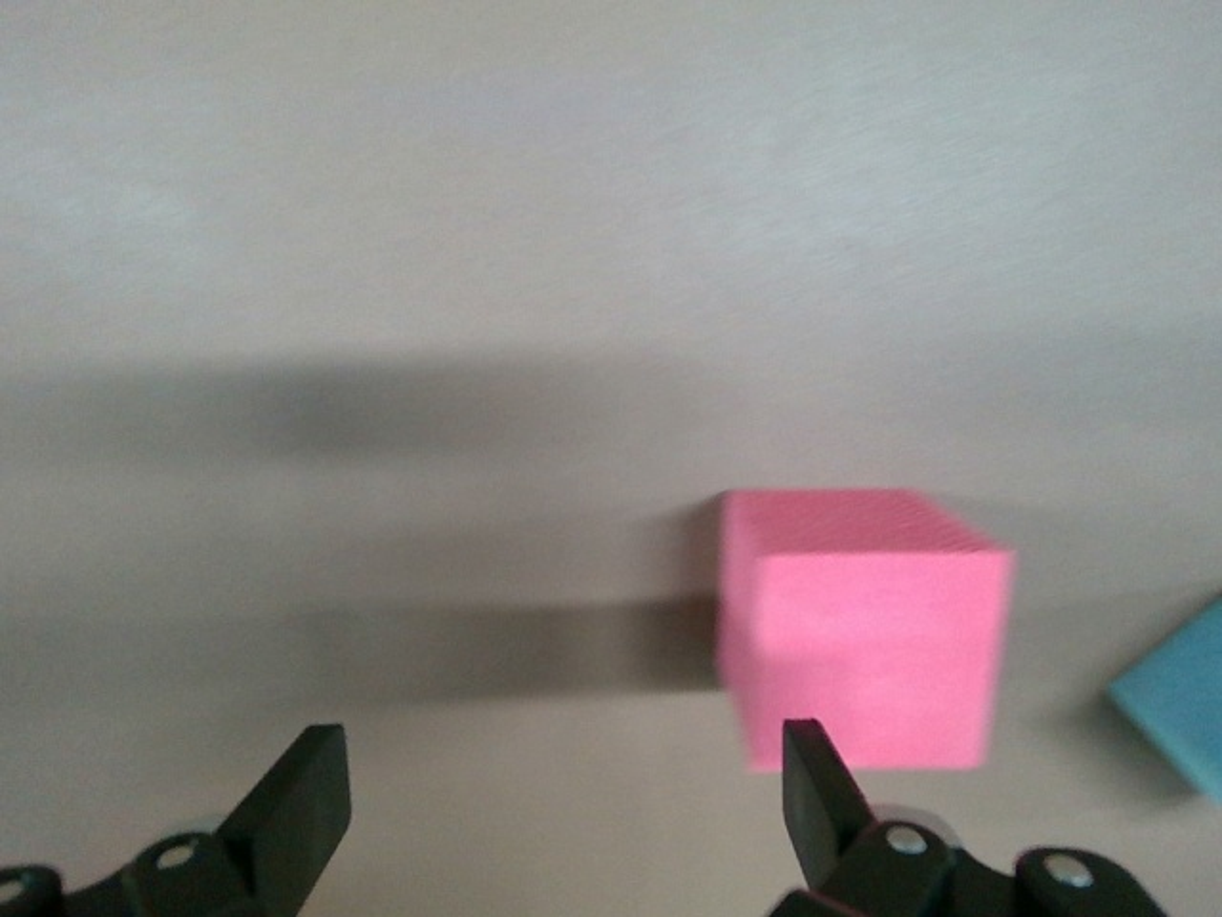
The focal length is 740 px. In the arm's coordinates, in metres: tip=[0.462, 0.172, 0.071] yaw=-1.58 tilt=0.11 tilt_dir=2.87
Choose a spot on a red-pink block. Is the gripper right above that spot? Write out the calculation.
Red-pink block: pixel (863, 600)
Going straight down, the gripper lands at: (585, 594)
Gap right in the picture ~ 0.073 m
Gap up in the picture ~ 0.019 m
Picture right, in the arm's axes = (cos(yaw), sin(yaw)) = (cos(-1.58), sin(-1.58)) = (-0.009, -1.000)
Picture up, in the arm's axes = (-sin(yaw), cos(yaw)) = (1.000, -0.009)
Move = gap right * picture right + gap up * picture up = 0.073 * (-0.009, -1.000) + 0.019 * (1.000, -0.009) = (0.018, -0.073) m
Goal = tip + move = (0.462, 0.172) + (0.018, -0.073) = (0.480, 0.099) m
Distance to move = sqrt(0.018**2 + (-0.073)**2) = 0.075 m
Lined up (within 0.02 m)? 0.075 >= 0.02, so no
